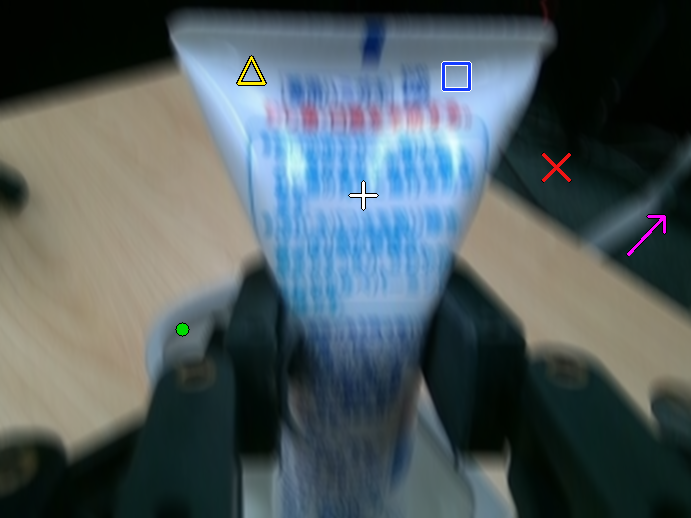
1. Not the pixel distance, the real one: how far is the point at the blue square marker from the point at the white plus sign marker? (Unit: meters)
0.024
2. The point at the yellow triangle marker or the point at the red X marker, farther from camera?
point at the red X marker
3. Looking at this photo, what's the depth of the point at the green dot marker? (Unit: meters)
0.172
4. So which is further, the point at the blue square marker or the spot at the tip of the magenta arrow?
spot at the tip of the magenta arrow
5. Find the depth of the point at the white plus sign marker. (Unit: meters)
0.079
